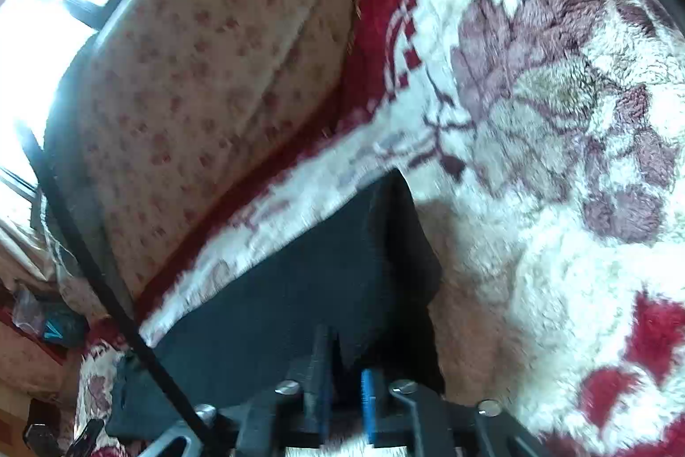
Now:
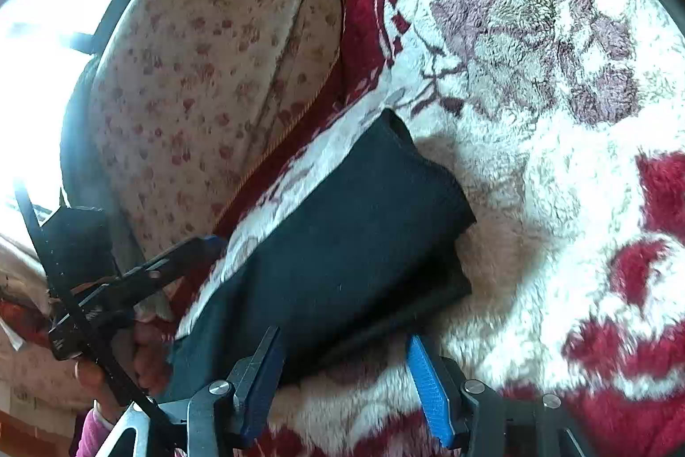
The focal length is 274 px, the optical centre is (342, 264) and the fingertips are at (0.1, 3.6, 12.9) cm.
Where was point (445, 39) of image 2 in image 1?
[458, 89]
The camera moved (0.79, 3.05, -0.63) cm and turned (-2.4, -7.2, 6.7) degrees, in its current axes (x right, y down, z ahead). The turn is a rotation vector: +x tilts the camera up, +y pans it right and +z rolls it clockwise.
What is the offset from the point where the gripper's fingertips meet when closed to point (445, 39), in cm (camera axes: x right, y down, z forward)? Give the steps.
Same point in image 1: (458, 89)
Lens distortion: too large to triangulate
Depth ≈ 14.6 cm
Right of the camera ≈ 7.9 cm
Down from the camera ≈ -17.4 cm
From the fingertips = (right, down, depth) - fingertips = (7.9, -17.4, 14.6) - (0.1, 3.6, 12.9) = (7.8, -21.0, 1.7) cm
Between the fingers? no
